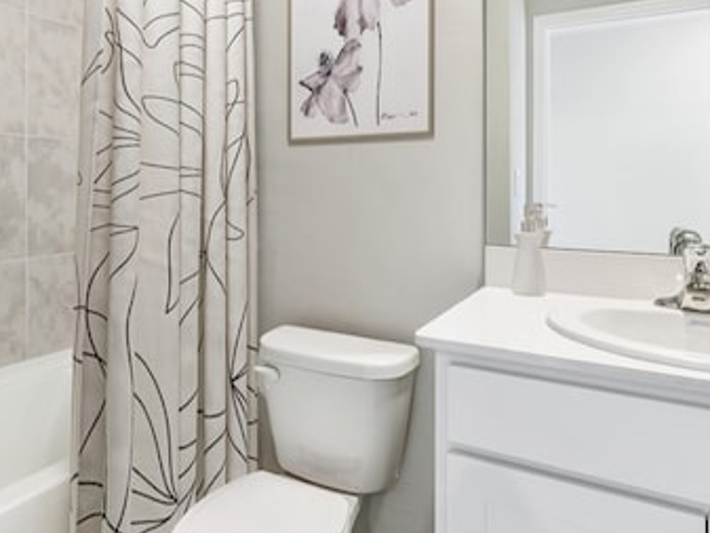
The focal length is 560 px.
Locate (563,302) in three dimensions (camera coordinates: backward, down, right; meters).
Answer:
(-1.38, 0.07, 0.46)

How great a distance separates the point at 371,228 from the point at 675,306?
0.71m

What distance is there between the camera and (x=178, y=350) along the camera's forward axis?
1.33 meters

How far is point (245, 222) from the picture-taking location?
155cm

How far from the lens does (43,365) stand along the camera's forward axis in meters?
1.92

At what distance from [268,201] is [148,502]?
898mm

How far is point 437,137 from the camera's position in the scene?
1508 millimetres

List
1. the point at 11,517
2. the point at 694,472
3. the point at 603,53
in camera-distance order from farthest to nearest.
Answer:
the point at 603,53 → the point at 11,517 → the point at 694,472

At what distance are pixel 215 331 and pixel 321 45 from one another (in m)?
0.87

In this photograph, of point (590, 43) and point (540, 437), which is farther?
point (590, 43)

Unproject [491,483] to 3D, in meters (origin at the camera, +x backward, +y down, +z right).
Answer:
(-1.04, 0.37, 0.22)

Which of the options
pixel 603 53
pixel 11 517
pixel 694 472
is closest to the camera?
pixel 694 472

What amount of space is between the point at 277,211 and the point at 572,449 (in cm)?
104

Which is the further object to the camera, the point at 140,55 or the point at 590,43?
the point at 590,43

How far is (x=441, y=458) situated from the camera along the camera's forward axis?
107cm

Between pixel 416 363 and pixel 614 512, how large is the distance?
564mm

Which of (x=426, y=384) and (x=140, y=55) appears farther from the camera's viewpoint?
(x=426, y=384)

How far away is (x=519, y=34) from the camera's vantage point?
1.45 meters

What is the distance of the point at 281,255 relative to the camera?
1.72 m

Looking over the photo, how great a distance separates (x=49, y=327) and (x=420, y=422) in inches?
54.5

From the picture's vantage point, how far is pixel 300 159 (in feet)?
5.47

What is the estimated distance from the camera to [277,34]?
1.66 meters

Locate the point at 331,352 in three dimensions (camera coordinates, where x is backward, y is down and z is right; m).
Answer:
(-1.43, 0.21, -0.07)
